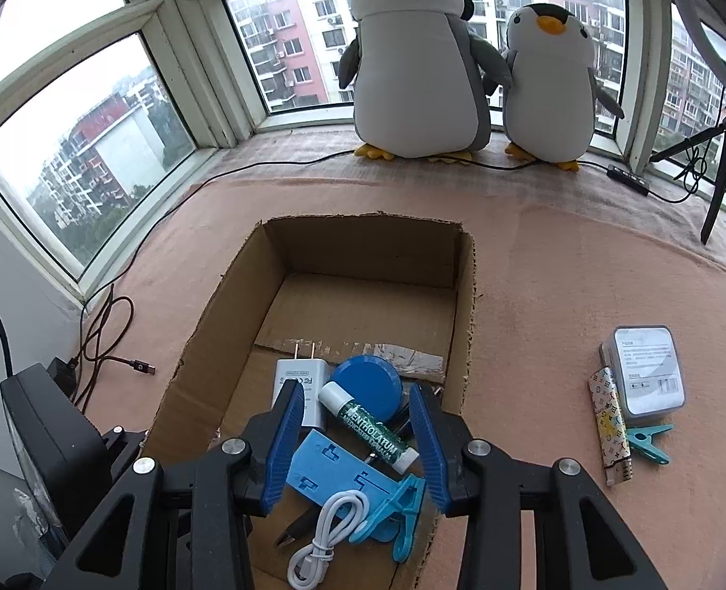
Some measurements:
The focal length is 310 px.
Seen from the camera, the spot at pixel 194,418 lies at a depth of 0.18 m.
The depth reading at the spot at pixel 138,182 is 0.42 m.
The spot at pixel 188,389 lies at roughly 0.18 m from the camera.
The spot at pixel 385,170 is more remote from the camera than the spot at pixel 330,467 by 0.21 m.
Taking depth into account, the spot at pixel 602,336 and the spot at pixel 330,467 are 0.22 m apart.
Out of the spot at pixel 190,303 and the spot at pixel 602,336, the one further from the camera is the spot at pixel 190,303.
